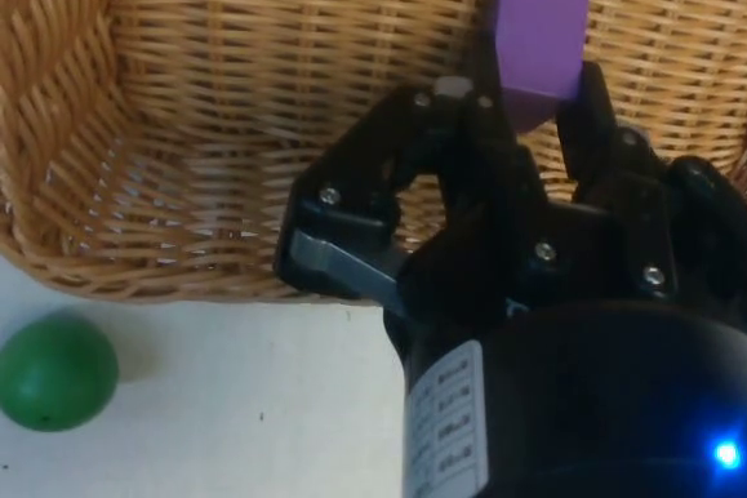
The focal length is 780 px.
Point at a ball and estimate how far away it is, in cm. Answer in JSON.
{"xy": [56, 372], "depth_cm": 28.7}
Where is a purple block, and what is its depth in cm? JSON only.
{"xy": [534, 40], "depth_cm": 23.3}
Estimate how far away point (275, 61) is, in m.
0.25
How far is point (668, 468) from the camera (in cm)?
9.9
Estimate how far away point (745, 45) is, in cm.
28.4
